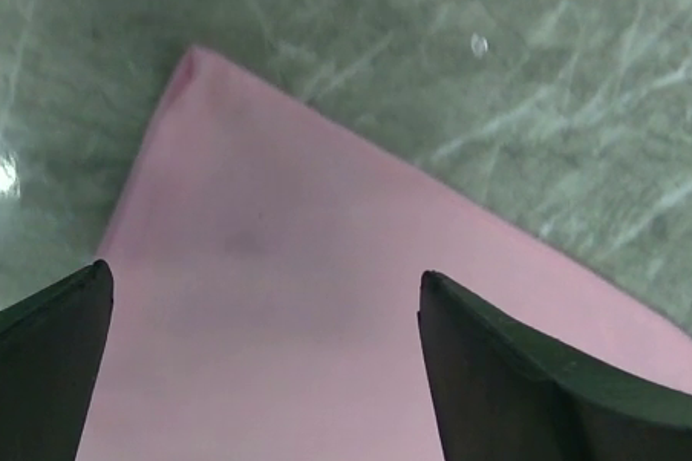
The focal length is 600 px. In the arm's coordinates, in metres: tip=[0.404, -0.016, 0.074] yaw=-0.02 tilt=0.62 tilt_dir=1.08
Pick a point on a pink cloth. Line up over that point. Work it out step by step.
Pink cloth: pixel (261, 440)
Going straight down, the gripper lands at: (216, 206)
Offset right in the picture ≈ 0.015 m
Offset up in the picture ≈ -0.106 m
Picture right, in the arm's axes = (cos(yaw), sin(yaw)) = (cos(-0.02), sin(-0.02)) = (1.000, -0.020)
Picture up, in the arm's axes = (-sin(yaw), cos(yaw)) = (0.020, 1.000)
Move = offset right × picture right + offset up × picture up = 0.015 × (1.000, -0.020) + (-0.106) × (0.020, 1.000) = (0.013, -0.106) m
New position = tip + move = (0.404, -0.016) + (0.013, -0.106) = (0.417, -0.122) m
Length of the move = √(0.013² + (-0.106)²) = 0.107 m
Lined up before moving (within 0.02 m)? 0.107 ≥ 0.02, so no
